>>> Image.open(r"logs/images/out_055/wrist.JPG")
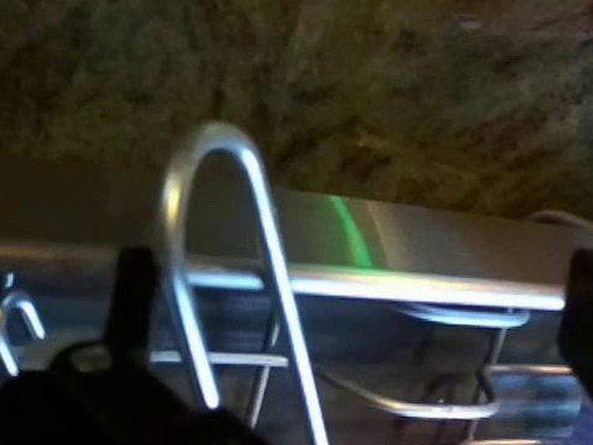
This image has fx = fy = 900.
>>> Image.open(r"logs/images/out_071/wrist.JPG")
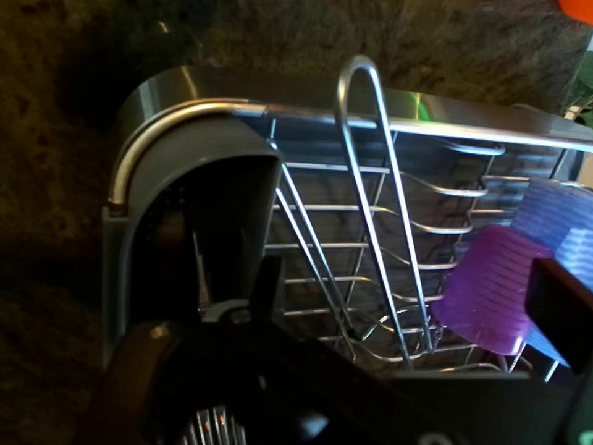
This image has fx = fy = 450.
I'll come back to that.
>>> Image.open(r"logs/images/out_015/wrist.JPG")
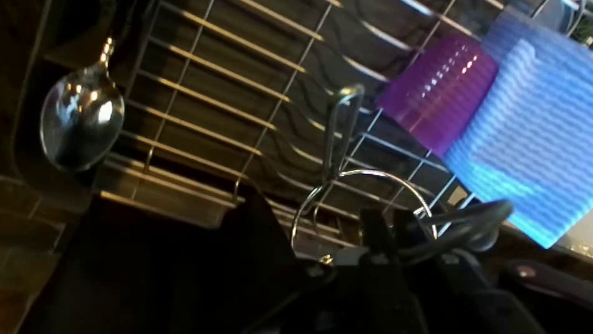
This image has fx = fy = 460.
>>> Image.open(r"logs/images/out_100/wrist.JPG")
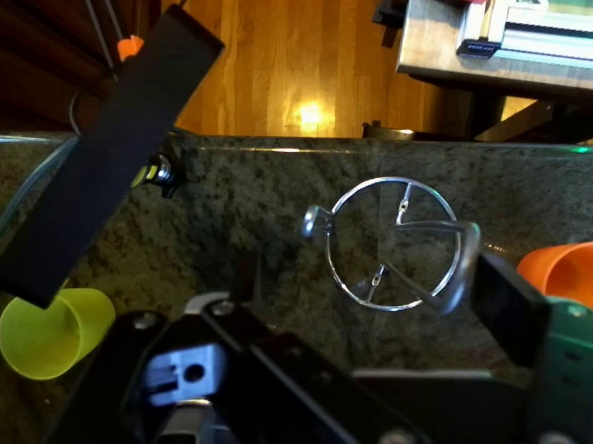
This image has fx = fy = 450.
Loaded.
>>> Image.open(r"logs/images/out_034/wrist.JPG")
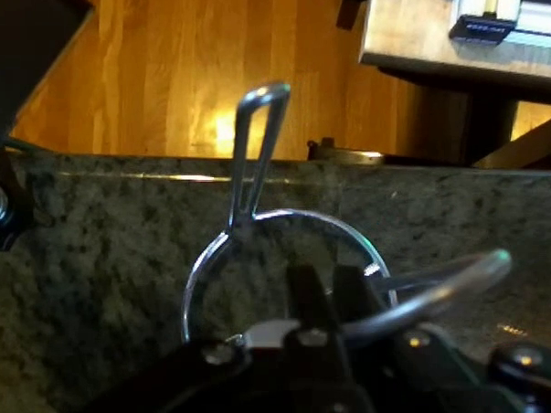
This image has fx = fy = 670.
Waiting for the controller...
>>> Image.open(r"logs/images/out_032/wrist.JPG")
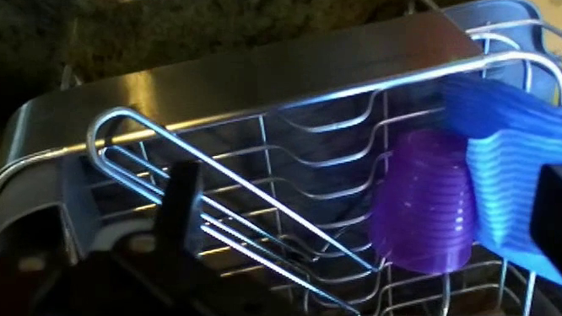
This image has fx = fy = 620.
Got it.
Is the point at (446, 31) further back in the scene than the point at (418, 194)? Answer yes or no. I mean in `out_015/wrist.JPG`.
no
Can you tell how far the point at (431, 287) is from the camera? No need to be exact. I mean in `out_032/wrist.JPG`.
558 mm
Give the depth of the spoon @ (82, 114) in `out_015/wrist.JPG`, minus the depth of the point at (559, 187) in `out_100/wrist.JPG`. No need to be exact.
-183 mm
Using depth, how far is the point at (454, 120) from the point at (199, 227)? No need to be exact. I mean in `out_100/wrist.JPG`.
1071 mm
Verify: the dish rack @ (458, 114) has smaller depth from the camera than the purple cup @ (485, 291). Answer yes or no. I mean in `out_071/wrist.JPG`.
yes
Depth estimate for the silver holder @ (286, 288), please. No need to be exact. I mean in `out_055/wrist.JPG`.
180 mm
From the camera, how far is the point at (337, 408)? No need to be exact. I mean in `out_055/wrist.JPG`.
300 mm
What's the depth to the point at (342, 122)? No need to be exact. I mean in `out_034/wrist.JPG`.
1367 mm
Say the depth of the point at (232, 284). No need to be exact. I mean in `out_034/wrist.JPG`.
414 mm
